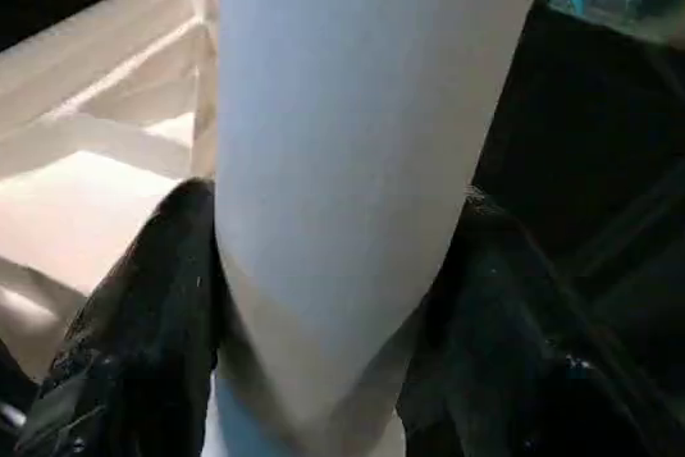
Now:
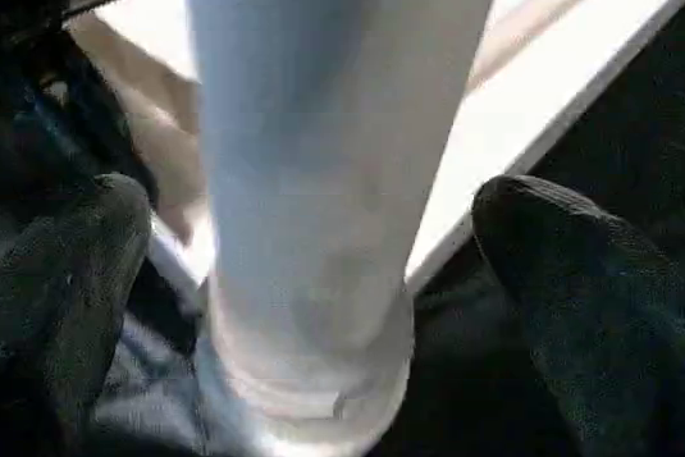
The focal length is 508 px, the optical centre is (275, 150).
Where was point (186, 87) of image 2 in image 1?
[58, 288]
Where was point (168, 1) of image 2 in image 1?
[27, 199]
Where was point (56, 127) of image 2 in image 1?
out of view
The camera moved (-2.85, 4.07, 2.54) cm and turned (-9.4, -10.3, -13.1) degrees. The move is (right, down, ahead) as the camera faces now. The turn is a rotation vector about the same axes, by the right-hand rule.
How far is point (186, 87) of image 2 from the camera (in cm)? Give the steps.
Match in image 1: (58, 288)
Lens distortion: small
Without the rotation = (58, 288) rotated by (9.4, 10.3, 13.1) degrees = (148, 159)
Parallax in y = 159 − 87 = 72 px
Pixels from centre = 159 − 150 = 9 px
Depth = (focal length × move down − pixels from centre × move ahead) / parallax = (508 × 4.07 − 9 × 2.54) / 72 = (2067.56 − 22.86) / 72 = 2044.7 / 72 = 28.4 cm
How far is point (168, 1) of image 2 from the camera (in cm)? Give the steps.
Match in image 1: (27, 199)
Lens distortion: small
Without the rotation = (27, 199) rotated by (9.4, 10.3, 13.1) degrees = (135, 71)
Parallax in y = 71 − 1 = 70 px
Pixels from centre = 71 − 150 = -79 px
Depth = (focal length × move down − pixels from centre × move ahead) / parallax = (508 × 4.07 − (-79) × 2.54) / 70 = (2067.56 − (-200.66)) / 70 = 2268.22 / 70 = 32.4 cm
